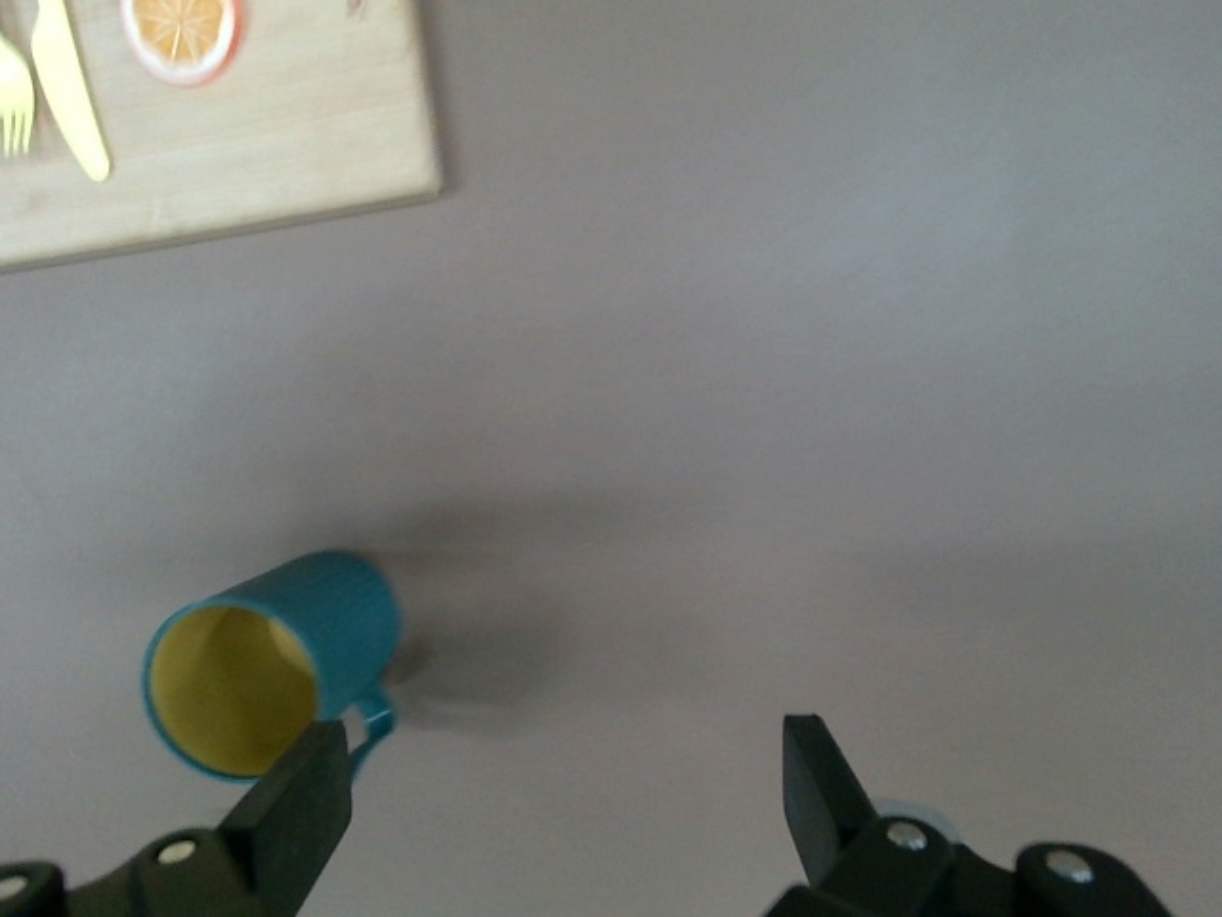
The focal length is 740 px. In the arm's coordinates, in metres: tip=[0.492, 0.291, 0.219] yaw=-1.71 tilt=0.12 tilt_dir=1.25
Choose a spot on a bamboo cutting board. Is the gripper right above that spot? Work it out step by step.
Bamboo cutting board: at (316, 123)
Going straight down, the gripper lands at: (640, 536)
Gap right in the image ≈ -0.156 m
Gap up in the image ≈ 0.206 m
Image right, in the arm's axes = (cos(yaw), sin(yaw)) = (cos(-1.71), sin(-1.71)) = (-0.139, -0.990)
Image up, in the arm's axes = (-sin(yaw), cos(yaw)) = (0.990, -0.139)
Move = gap right × image right + gap up × image up = -0.156 × (-0.139, -0.990) + 0.206 × (0.990, -0.139) = (0.226, 0.126) m
Target = tip + move = (0.492, 0.291) + (0.226, 0.126) = (0.718, 0.417) m
Length of the move = √(0.226² + 0.126²) = 0.259 m
Lined up (within 0.02 m)? 0.259 ≥ 0.02, so no
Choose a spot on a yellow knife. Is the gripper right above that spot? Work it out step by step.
Yellow knife: at (52, 46)
Going straight down, the gripper lands at: (640, 536)
Gap right in the image ≈ -0.286 m
Gap up in the image ≈ 0.245 m
Image right, in the arm's axes = (cos(yaw), sin(yaw)) = (cos(-1.71), sin(-1.71)) = (-0.139, -0.990)
Image up, in the arm's axes = (-sin(yaw), cos(yaw)) = (0.990, -0.139)
Move = gap right × image right + gap up × image up = -0.286 × (-0.139, -0.990) + 0.245 × (0.990, -0.139) = (0.282, 0.249) m
Target = tip + move = (0.492, 0.291) + (0.282, 0.249) = (0.774, 0.540) m
Length of the move = √(0.282² + 0.249²) = 0.376 m
Lined up (within 0.02 m)? 0.376 ≥ 0.02, so no
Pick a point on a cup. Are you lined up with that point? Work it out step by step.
Cup: at (270, 658)
Going straight down, the gripper lands at: (640, 536)
Gap right in the image ≈ -0.190 m
Gap up in the image ≈ -0.061 m
Image right, in the arm's axes = (cos(yaw), sin(yaw)) = (cos(-1.71), sin(-1.71)) = (-0.139, -0.990)
Image up, in the arm's axes = (-sin(yaw), cos(yaw)) = (0.990, -0.139)
Move = gap right × image right + gap up × image up = -0.190 × (-0.139, -0.990) + (-0.061) × (0.990, -0.139) = (-0.034, 0.197) m
Target = tip + move = (0.492, 0.291) + (-0.034, 0.197) = (0.458, 0.488) m
Length of the move = √((-0.034)² + 0.197²) = 0.200 m
Lined up (within 0.02 m)? 0.200 ≥ 0.02, so no
